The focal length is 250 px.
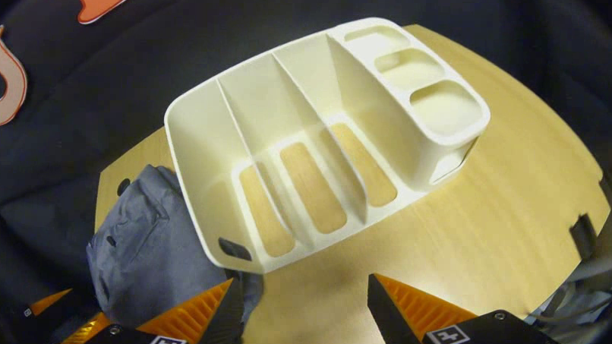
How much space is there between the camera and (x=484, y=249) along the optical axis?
0.250 m

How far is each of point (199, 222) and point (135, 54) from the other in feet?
1.384

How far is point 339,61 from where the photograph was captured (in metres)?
0.304

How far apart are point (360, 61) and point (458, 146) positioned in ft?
0.495

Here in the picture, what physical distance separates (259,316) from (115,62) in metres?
0.588

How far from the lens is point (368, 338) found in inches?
9.09

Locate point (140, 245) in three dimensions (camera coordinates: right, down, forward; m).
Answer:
(-0.299, 0.147, 0.348)

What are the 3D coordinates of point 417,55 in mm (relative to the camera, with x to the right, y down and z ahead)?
(140, -166, 249)

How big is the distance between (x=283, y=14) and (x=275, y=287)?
588 millimetres

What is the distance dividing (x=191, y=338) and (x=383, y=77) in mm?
289

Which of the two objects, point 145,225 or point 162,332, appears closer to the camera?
point 162,332

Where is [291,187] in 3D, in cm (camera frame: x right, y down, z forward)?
(-2.2, 2.6, 37.0)

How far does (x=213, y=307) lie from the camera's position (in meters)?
0.101

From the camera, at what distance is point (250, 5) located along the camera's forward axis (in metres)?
0.376

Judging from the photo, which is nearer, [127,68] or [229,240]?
[229,240]

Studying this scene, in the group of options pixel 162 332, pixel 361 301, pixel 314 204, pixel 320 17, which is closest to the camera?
pixel 162 332

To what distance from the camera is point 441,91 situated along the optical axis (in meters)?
0.228

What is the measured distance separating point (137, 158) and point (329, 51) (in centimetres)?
57.7

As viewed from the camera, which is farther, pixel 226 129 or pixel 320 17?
pixel 320 17

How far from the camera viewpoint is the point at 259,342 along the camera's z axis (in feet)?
0.841

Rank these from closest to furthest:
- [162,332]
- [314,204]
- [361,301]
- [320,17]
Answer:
[162,332] → [361,301] → [314,204] → [320,17]

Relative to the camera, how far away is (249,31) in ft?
1.445

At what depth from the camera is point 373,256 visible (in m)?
0.290
